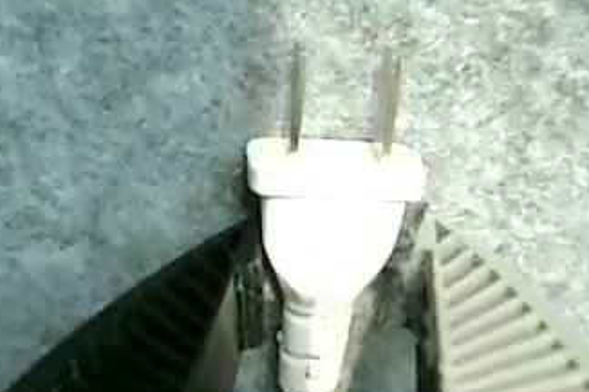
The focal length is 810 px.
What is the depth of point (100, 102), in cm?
11.5
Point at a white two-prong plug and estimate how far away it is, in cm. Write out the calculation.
Location: (335, 196)
Endpoints: (263, 231), (406, 209)
Apparent size = sqrt((406 - 263)^2 + (231 - 209)^2) = 145 px
True size ≈ 2.0 cm
Distance from the camera = focal length * true size / apparent size = 810 * 2.0 / 145 = 11.2 cm
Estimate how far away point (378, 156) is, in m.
0.116
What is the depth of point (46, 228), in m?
0.119
